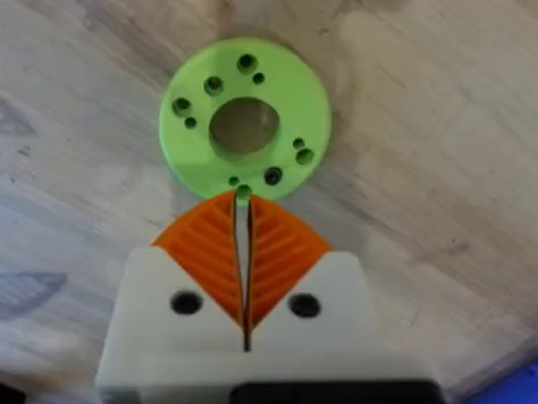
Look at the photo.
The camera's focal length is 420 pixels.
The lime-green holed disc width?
Around 87 mm across.

